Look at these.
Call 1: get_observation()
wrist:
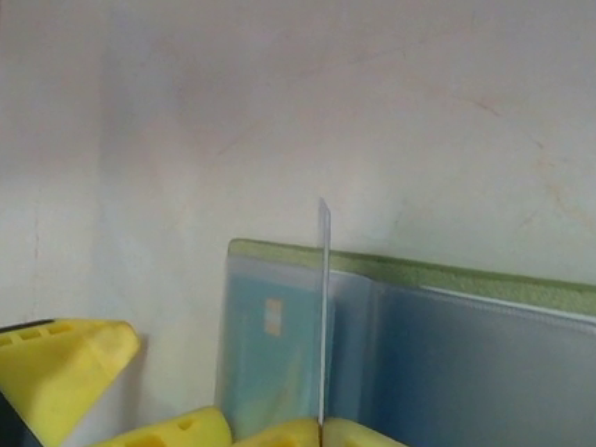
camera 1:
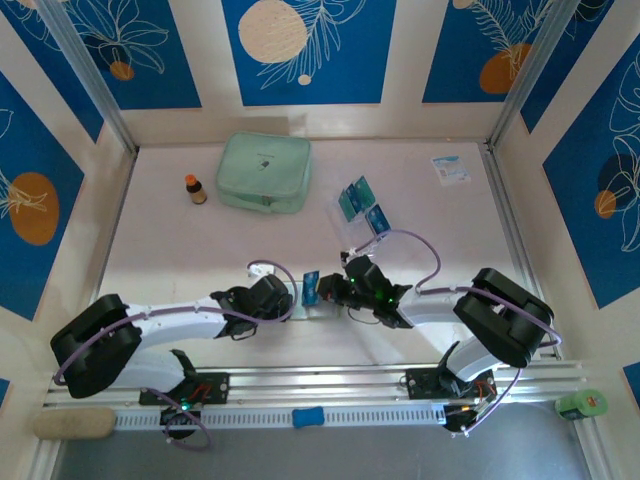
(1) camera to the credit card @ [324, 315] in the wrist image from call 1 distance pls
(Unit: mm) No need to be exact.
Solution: 141
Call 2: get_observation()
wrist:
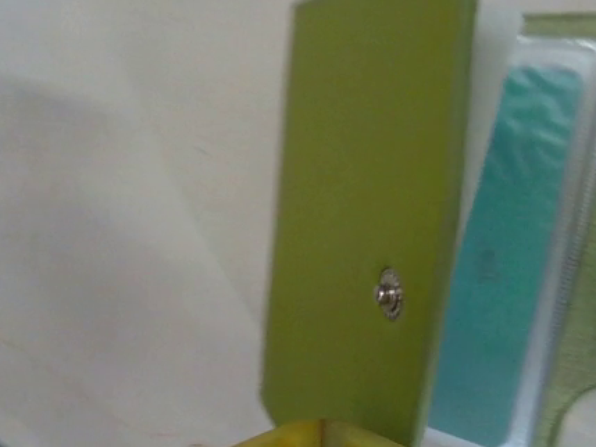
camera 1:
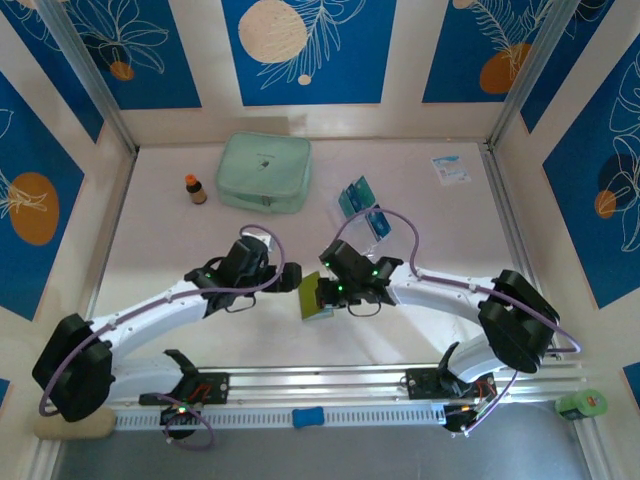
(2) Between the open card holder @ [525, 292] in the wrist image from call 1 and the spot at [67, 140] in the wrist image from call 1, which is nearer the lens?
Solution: open card holder @ [525, 292] in the wrist image from call 1
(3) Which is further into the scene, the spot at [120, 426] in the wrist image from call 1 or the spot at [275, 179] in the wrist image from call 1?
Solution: spot at [120, 426] in the wrist image from call 1
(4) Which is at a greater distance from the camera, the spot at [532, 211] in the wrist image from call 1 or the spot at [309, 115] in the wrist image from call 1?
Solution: spot at [309, 115] in the wrist image from call 1
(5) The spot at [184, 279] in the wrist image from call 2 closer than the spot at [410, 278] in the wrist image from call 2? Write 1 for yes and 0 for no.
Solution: 0
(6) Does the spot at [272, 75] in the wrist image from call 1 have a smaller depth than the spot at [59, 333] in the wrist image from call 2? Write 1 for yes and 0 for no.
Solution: 1
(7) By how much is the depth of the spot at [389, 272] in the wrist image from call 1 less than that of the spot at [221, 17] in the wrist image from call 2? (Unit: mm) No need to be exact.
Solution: 28
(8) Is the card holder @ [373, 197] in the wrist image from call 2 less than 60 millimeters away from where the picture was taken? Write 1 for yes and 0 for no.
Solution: 0
